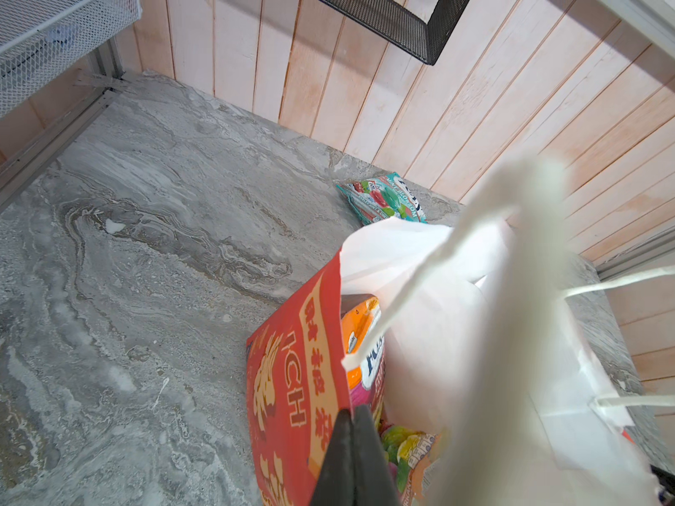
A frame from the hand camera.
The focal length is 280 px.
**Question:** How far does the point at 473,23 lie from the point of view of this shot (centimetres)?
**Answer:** approximately 41.4 cm

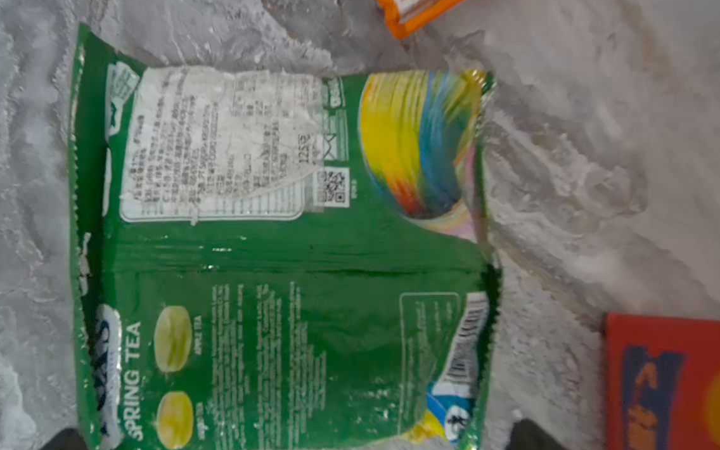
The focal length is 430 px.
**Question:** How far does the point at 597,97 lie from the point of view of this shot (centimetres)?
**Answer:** approximately 20.9 cm

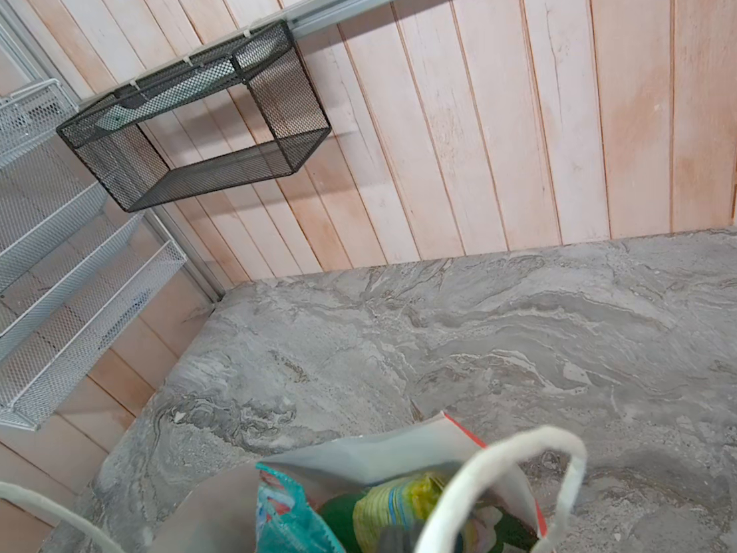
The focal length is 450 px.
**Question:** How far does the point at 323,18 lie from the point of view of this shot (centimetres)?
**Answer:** approximately 51.9 cm

